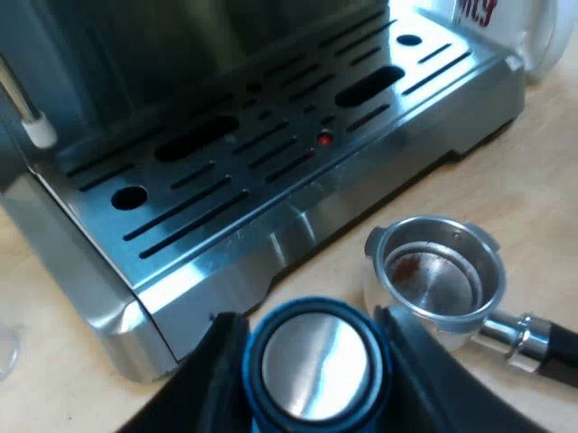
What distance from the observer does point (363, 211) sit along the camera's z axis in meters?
0.36

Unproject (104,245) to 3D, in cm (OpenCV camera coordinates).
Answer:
(-9.5, 0.8, 27.2)

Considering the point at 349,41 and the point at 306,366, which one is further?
the point at 349,41

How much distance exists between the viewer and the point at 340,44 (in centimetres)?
38.5

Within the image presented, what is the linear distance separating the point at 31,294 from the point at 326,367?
0.936 ft

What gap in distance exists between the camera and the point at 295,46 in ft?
1.26

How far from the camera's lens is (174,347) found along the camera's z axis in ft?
0.88

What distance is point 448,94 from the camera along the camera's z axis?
1.124 feet

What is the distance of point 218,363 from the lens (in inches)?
3.62

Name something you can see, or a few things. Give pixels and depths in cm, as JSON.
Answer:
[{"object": "blue tamper", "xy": [314, 361], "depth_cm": 9.0}, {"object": "holder", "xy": [438, 275], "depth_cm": 26.9}, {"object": "steam wand", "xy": [27, 113], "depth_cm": 27.6}, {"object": "white mug", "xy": [533, 27], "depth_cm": 42.1}]

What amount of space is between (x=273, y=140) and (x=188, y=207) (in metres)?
0.07

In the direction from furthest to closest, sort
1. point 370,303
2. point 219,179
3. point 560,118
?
point 560,118
point 219,179
point 370,303

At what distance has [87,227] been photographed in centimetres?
28.1

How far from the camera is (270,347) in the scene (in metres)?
0.09

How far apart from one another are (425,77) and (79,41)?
208 millimetres

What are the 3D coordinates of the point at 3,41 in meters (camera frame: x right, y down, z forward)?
(-0.140, -0.091, 0.264)

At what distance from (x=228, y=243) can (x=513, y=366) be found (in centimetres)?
16.0

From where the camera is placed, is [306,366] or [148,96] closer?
[306,366]
